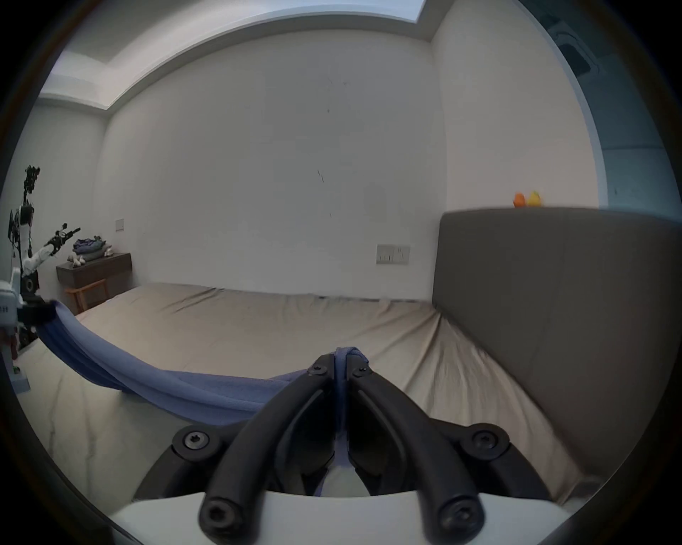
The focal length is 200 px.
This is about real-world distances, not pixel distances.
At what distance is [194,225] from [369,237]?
3.423ft

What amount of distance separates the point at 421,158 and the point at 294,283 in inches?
38.19

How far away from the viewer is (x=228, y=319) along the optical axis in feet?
2.428

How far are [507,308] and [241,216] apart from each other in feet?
4.044

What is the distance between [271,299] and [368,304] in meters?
0.492

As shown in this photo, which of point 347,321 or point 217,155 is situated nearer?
point 347,321

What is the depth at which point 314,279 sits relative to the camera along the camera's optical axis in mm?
1071

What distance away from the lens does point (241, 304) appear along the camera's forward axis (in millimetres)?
911

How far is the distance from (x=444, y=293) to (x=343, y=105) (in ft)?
3.657

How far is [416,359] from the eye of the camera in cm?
54.9

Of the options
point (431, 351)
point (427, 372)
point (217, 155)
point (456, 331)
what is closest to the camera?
point (427, 372)

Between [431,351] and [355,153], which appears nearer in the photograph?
[431,351]

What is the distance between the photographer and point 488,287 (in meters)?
0.558

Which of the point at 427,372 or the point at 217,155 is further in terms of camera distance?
the point at 217,155

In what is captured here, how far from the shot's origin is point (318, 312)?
88.6 cm

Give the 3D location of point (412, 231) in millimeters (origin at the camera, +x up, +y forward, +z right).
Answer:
(215, 1002, 377)

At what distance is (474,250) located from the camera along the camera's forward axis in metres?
0.645

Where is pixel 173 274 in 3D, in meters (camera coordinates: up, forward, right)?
(-0.013, 1.073, -1.153)

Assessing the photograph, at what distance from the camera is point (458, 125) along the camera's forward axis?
28.24 inches

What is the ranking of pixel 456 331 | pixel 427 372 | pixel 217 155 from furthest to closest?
pixel 217 155, pixel 456 331, pixel 427 372

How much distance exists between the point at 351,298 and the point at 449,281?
0.505 metres

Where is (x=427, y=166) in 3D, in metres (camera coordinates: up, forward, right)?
(0.567, 0.917, 0.458)

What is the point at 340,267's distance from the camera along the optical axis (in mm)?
1054
